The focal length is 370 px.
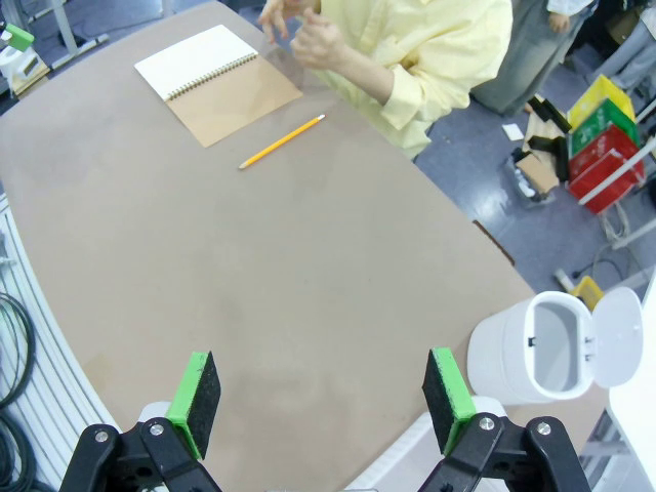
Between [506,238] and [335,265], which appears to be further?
[506,238]

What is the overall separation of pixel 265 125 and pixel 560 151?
6.859 ft

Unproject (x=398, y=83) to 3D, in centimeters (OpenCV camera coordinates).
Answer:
(11.6, -29.0, 57.7)

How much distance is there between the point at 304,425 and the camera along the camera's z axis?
428mm

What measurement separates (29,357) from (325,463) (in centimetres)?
54.1

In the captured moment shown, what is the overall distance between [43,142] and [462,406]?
73.2 cm

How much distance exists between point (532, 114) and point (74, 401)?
2.739 meters

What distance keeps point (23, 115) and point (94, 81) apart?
6.71 inches

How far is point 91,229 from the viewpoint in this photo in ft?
1.548

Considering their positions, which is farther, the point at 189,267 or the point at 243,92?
the point at 243,92

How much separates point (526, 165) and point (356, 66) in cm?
156.8

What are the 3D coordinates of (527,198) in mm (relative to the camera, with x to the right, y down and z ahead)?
(1020, -294, 1725)

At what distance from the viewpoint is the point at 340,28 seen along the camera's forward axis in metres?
0.648

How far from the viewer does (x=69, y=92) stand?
558 mm

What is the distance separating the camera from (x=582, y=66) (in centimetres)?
271.6

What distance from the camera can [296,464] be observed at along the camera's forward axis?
0.407 meters

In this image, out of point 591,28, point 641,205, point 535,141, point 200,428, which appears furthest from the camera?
point 591,28

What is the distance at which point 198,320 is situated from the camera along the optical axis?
45.5cm

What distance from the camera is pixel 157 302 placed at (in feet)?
1.486

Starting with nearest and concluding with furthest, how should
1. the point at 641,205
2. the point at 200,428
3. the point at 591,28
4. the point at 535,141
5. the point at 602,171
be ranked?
1. the point at 200,428
2. the point at 602,171
3. the point at 535,141
4. the point at 641,205
5. the point at 591,28

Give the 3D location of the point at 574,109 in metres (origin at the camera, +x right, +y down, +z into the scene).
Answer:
(1.810, -1.079, 2.184)

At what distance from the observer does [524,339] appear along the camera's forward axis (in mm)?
376

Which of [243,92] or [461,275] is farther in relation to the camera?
[243,92]
